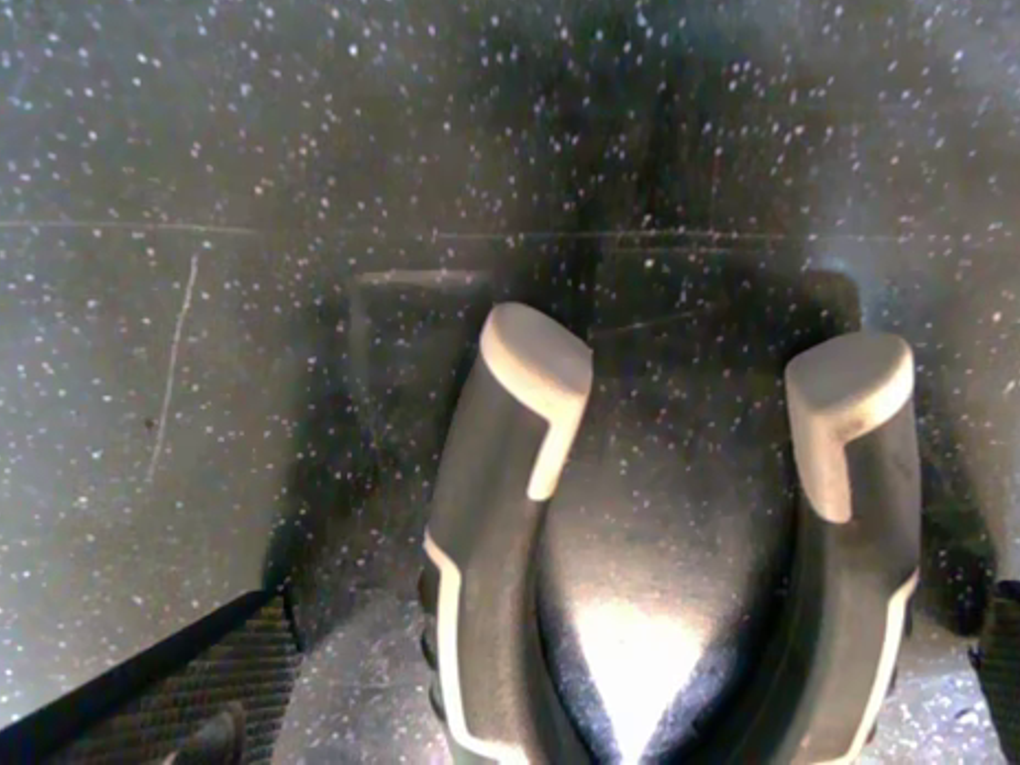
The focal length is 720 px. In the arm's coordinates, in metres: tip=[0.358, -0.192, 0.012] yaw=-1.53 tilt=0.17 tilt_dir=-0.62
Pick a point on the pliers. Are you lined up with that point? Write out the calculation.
Pliers: at (515, 502)
Where the gripper would land: (619, 632)
Error right in the image ≈ -0.011 m
Error up in the image ≈ 0.028 m
Image right, in the arm's axes = (cos(yaw), sin(yaw)) = (cos(-1.53), sin(-1.53)) = (0.041, -0.999)
Image up, in the arm's axes = (-sin(yaw), cos(yaw)) = (0.999, 0.041)
Move = error right × image right + error up × image up = -0.011 × (0.041, -0.999) + 0.028 × (0.999, 0.041) = (0.028, 0.012) m
New position = tip + move = (0.358, -0.192) + (0.028, 0.012) = (0.386, -0.180) m
Distance to move = √(0.028² + 0.012²) = 0.030 m
Lined up (within 0.02 m)? 0.030 ≥ 0.02, so no
